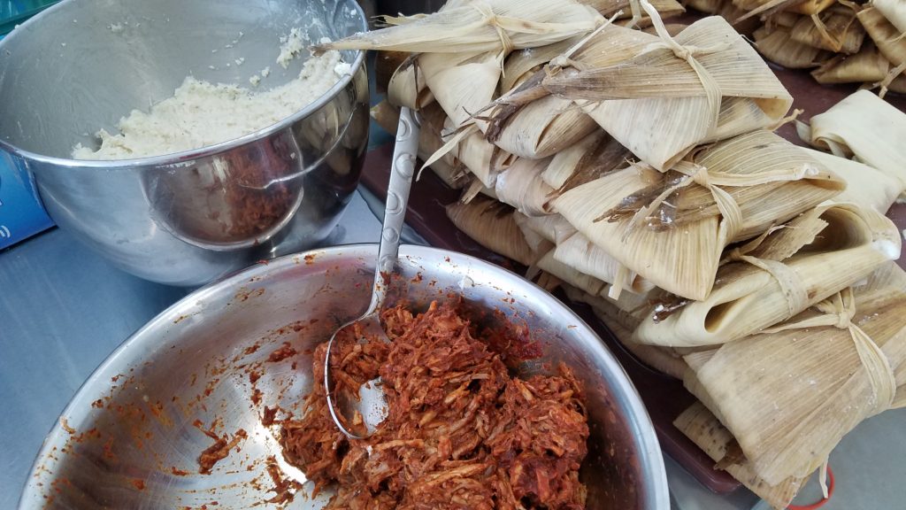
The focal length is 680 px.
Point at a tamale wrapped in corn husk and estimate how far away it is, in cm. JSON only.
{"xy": [695, 208], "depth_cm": 34.9}
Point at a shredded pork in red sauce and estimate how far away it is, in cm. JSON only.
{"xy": [444, 426], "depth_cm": 36.7}
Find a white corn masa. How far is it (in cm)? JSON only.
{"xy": [212, 113], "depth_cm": 46.7}
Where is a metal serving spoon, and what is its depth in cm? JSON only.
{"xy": [381, 282], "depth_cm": 40.1}
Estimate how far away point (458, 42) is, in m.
0.405
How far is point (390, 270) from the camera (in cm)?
40.0
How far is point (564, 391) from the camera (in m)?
0.364
